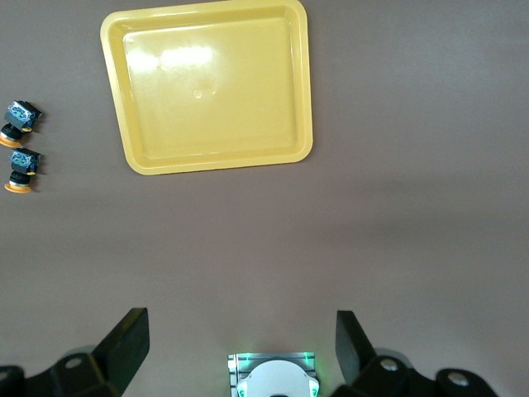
<question>From the wrist camera, does the yellow tray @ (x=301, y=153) show up left or right of the gripper? Reply in plain English.</question>
<answer>I'm going with right.</answer>
<question>Along the approach direction, how far must the gripper still advance to reach the yellow tray? Reply in plain English.</question>
<answer>Approx. 16.6 inches.</answer>
